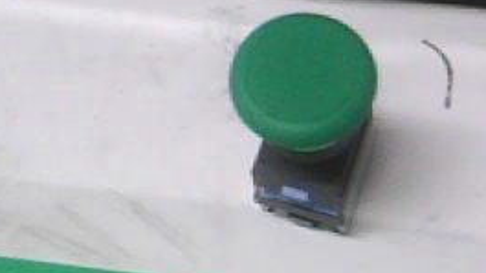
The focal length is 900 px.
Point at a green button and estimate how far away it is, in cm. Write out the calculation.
Position in the image: (303, 68)
Endpoints: (231, 82), (376, 82)
Apparent size = 376 - 231 = 145 px
Real size: about 3.7 cm
Depth = focal length * real size / apparent size = 900 * 3.7 / 145 = 23.0 cm
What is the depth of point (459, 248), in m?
0.282
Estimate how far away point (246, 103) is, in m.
0.228
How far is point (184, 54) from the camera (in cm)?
32.1
